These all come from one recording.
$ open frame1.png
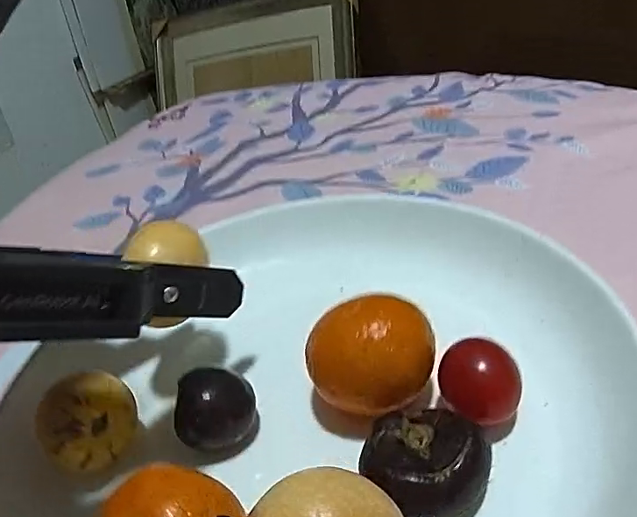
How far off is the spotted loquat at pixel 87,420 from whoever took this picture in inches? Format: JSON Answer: {"value_in": 7.1}
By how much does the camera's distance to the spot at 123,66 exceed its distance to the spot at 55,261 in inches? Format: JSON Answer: {"value_in": 56.5}
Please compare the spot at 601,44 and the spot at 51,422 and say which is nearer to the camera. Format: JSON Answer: {"value": "spot at 51,422"}
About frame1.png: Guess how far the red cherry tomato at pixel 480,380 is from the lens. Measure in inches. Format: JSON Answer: {"value_in": 6.6}
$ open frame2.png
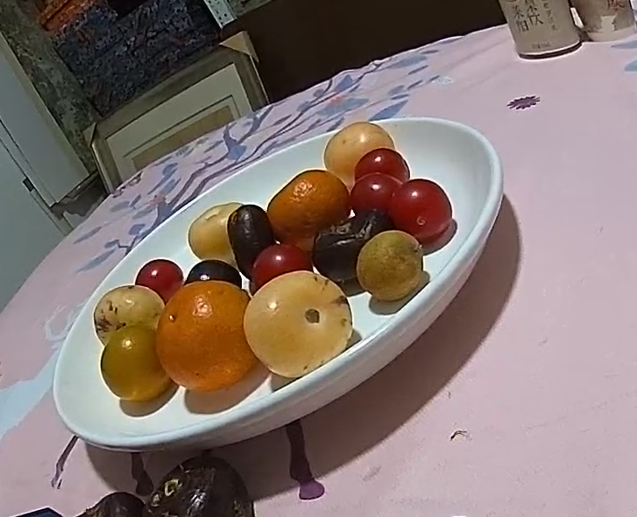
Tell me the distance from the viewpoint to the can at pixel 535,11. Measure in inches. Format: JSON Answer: {"value_in": 17.4}
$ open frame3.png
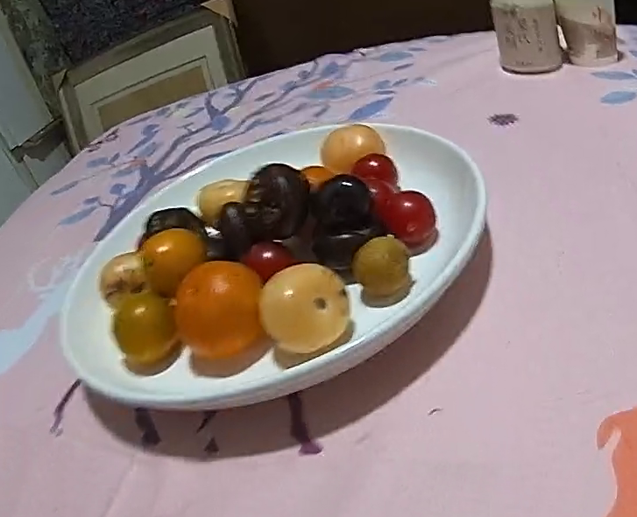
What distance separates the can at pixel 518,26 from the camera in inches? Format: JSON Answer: {"value_in": 19.0}
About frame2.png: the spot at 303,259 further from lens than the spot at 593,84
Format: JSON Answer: {"value": false}
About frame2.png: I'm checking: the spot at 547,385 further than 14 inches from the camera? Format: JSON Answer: {"value": false}
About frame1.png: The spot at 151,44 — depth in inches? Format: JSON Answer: {"value_in": 62.2}
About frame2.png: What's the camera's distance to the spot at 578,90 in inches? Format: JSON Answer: {"value_in": 14.4}
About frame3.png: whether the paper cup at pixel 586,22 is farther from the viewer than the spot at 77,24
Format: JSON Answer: {"value": false}
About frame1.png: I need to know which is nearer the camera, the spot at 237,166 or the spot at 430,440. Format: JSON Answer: {"value": "spot at 430,440"}
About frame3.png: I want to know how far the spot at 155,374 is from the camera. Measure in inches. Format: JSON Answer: {"value_in": 10.7}
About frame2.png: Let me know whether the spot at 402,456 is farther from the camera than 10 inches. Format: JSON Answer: {"value": false}
